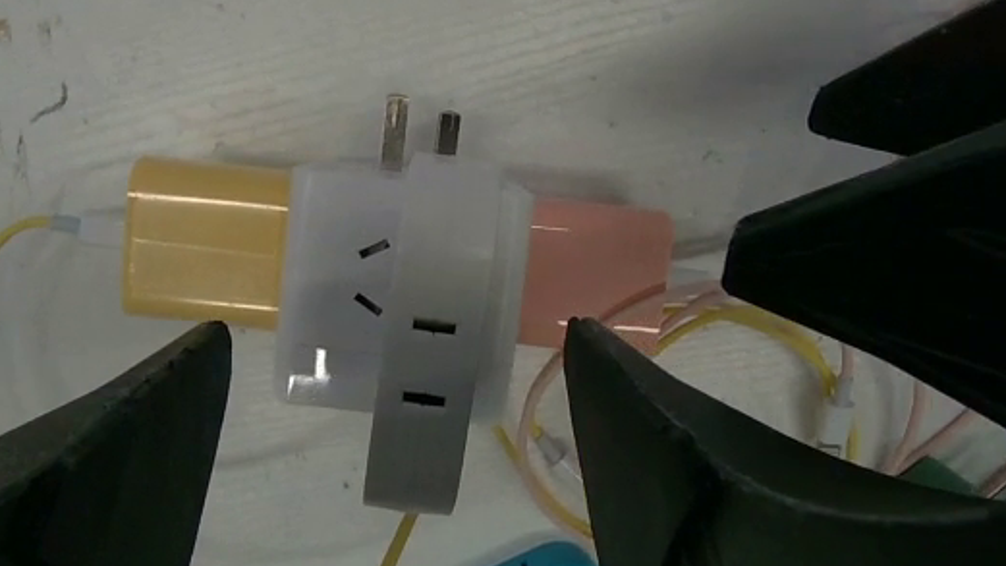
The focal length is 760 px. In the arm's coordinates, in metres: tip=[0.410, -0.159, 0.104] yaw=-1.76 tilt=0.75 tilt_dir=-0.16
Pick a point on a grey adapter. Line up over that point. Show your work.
Grey adapter: at (437, 352)
Spot straight below the gripper: (401, 321)
Gap right in the picture ≈ 0.007 m
Gap up in the picture ≈ -0.006 m
Picture right, in the arm's axes = (cos(yaw), sin(yaw)) = (cos(-1.76), sin(-1.76)) = (-0.188, -0.982)
Picture up, in the arm's axes = (-sin(yaw), cos(yaw)) = (0.982, -0.188)
Move = gap right × picture right + gap up × picture up = 0.007 × (-0.188, -0.982) + (-0.006) × (0.982, -0.188) = (-0.007, -0.006) m
New position = tip + move = (0.410, -0.159) + (-0.007, -0.006) = (0.403, -0.165) m
Length of the move = √((-0.007)² + (-0.006)²) = 0.009 m
Already lined up (within 0.02 m)? 0.009 < 0.02, so yes
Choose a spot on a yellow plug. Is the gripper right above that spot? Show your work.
Yellow plug: at (205, 240)
Spot straight below the gripper: (401, 321)
Gap right in the picture ≈ -0.053 m
Gap up in the picture ≈ 0.010 m
Picture right, in the arm's axes = (cos(yaw), sin(yaw)) = (cos(-1.76), sin(-1.76)) = (-0.188, -0.982)
Picture up, in the arm's axes = (-sin(yaw), cos(yaw)) = (0.982, -0.188)
Move = gap right × picture right + gap up × picture up = -0.053 × (-0.188, -0.982) + 0.010 × (0.982, -0.188) = (0.020, 0.050) m
New position = tip + move = (0.410, -0.159) + (0.020, 0.050) = (0.430, -0.109) m
Length of the move = √(0.020² + 0.050²) = 0.054 m
Lined up (within 0.02 m)? 0.054 ≥ 0.02, so no
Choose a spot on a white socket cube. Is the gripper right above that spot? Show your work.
White socket cube: at (336, 294)
Spot straight below the gripper: (401, 321)
Gap right in the picture ≈ -0.016 m
Gap up in the picture ≈ 0.000 m
Picture right, in the arm's axes = (cos(yaw), sin(yaw)) = (cos(-1.76), sin(-1.76)) = (-0.188, -0.982)
Picture up, in the arm's axes = (-sin(yaw), cos(yaw)) = (0.982, -0.188)
Move = gap right × picture right + gap up × picture up = -0.016 × (-0.188, -0.982) + 0.000 × (0.982, -0.188) = (0.003, 0.016) m
New position = tip + move = (0.410, -0.159) + (0.003, 0.016) = (0.413, -0.143) m
Length of the move = √(0.003² + 0.016²) = 0.016 m
Lined up (within 0.02 m)? 0.016 < 0.02, so yes
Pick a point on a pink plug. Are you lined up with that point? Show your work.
Pink plug: at (595, 277)
Spot straight below the gripper: (401, 321)
Gap right in the picture ≈ 0.050 m
Gap up in the picture ≈ -0.001 m
Picture right, in the arm's axes = (cos(yaw), sin(yaw)) = (cos(-1.76), sin(-1.76)) = (-0.188, -0.982)
Picture up, in the arm's axes = (-sin(yaw), cos(yaw)) = (0.982, -0.188)
Move = gap right × picture right + gap up × picture up = 0.050 × (-0.188, -0.982) + (-0.001) × (0.982, -0.188) = (-0.010, -0.049) m
New position = tip + move = (0.410, -0.159) + (-0.010, -0.049) = (0.400, -0.208) m
Length of the move = √((-0.010)² + (-0.049)²) = 0.050 m
Lined up (within 0.02 m)? 0.050 ≥ 0.02, so no
